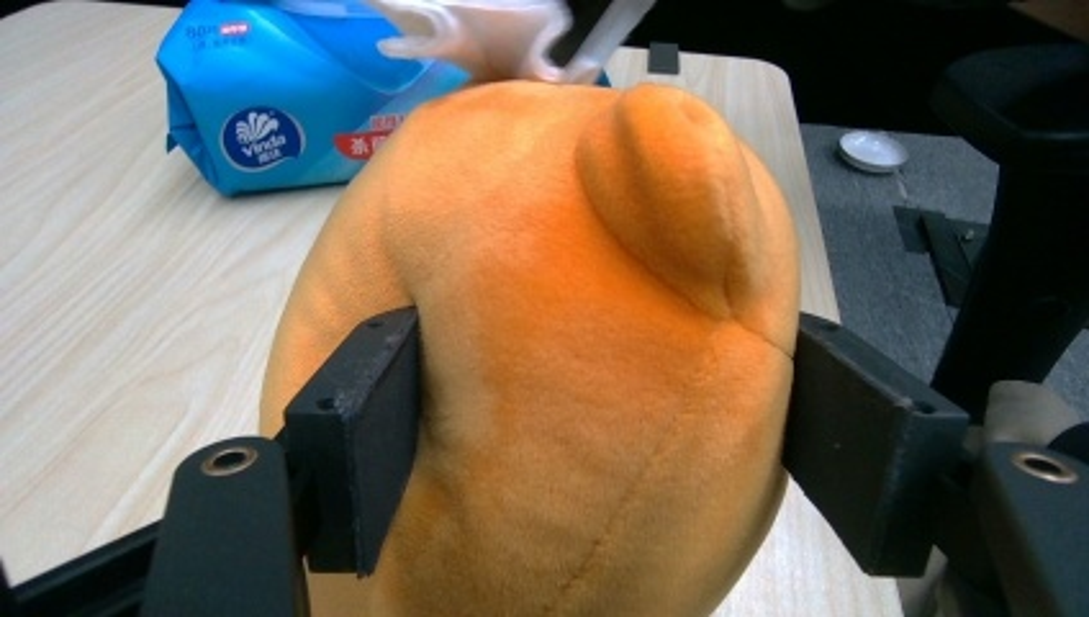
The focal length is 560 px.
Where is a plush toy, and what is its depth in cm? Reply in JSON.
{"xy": [561, 212], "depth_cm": 8.0}
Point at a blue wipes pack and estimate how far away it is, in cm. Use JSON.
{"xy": [288, 96], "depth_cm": 24.4}
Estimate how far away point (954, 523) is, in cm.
6.4
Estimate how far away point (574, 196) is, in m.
0.081
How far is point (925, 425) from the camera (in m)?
0.064
